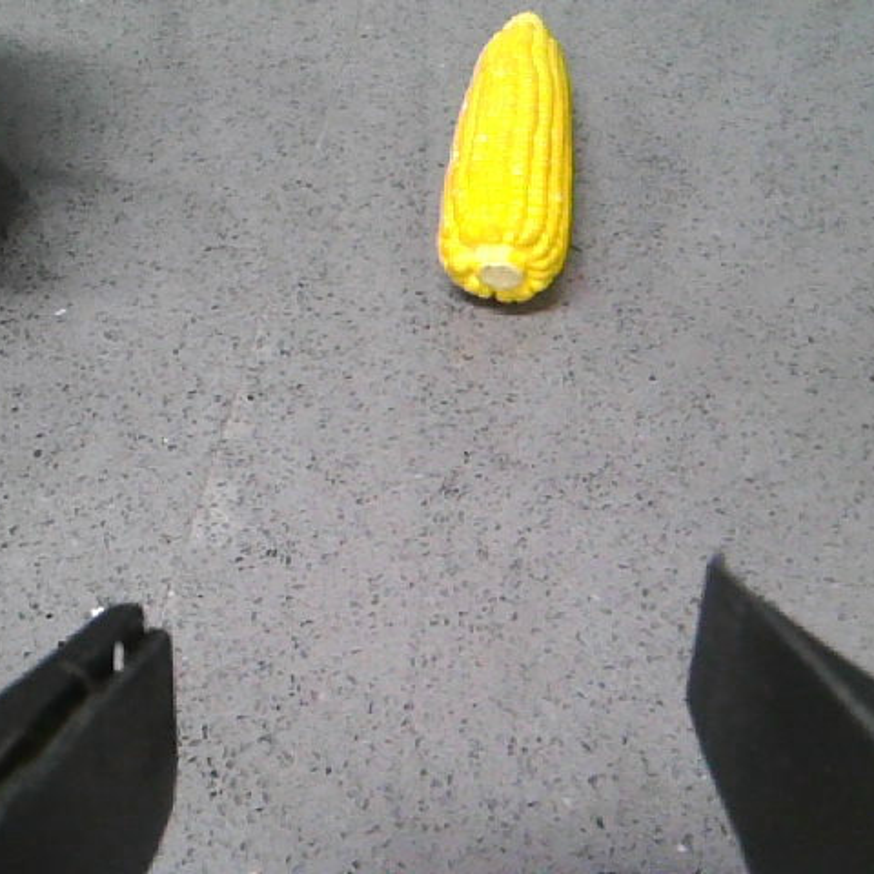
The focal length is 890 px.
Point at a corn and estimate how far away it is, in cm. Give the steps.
Pixel: (507, 204)
Opposite edges: (451, 153), (570, 161)
Size in pixels = sqrt((570 - 451)^2 + (161 - 153)^2) = 119 px
Actual size ≈ 4.8 cm
Depth = focal length * actual size / size in pixels = 890 * 4.8 / 119 = 35.9 cm
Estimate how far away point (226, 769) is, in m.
0.256
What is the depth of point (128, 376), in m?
0.341
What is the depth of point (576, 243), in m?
0.387
